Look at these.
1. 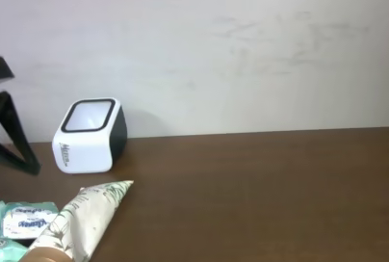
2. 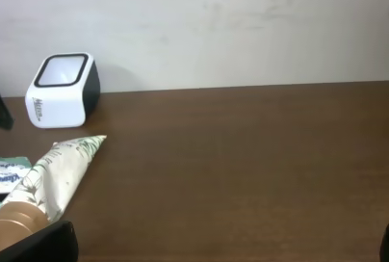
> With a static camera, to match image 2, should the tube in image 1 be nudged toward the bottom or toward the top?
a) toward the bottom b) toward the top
b
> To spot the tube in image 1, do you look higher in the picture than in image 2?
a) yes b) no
b
